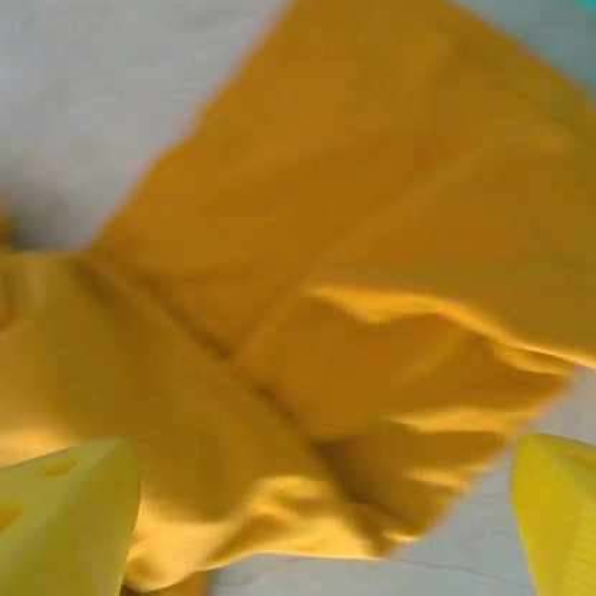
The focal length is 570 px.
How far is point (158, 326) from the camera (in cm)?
27.5
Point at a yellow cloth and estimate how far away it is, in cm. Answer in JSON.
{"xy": [348, 286], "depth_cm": 24.5}
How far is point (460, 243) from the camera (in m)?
0.24
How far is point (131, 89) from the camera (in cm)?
31.7
